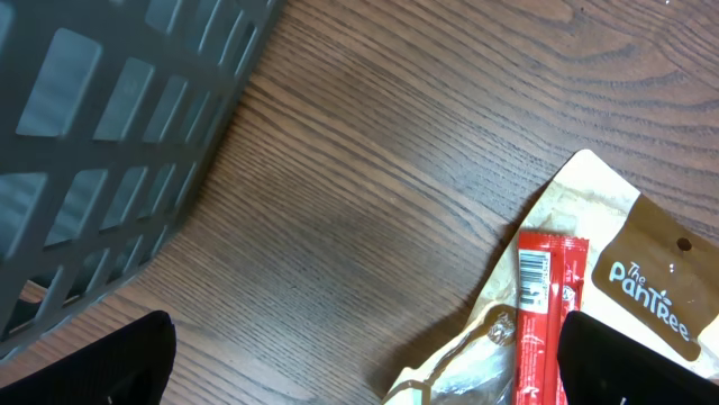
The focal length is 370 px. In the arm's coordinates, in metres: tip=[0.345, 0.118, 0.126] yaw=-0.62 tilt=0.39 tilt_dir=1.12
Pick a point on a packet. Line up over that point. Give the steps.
Packet: at (649, 291)
Going straight down, the gripper lands at: (374, 243)
Error right in the picture ≈ 0.151 m
Error up in the picture ≈ -0.019 m
Picture right, in the arm's axes = (cos(yaw), sin(yaw)) = (cos(-0.62), sin(-0.62)) = (0.814, -0.581)
Picture up, in the arm's axes = (-sin(yaw), cos(yaw)) = (0.581, 0.814)
Move = error right × picture right + error up × picture up = 0.151 × (0.814, -0.581) + (-0.019) × (0.581, 0.814) = (0.112, -0.103) m
Goal = tip + move = (0.345, 0.118) + (0.112, -0.103) = (0.457, 0.015) m
Length of the move = √(0.112² + (-0.103)²) = 0.152 m
Lined up already (within 0.02 m)? 0.152 ≥ 0.02, so no
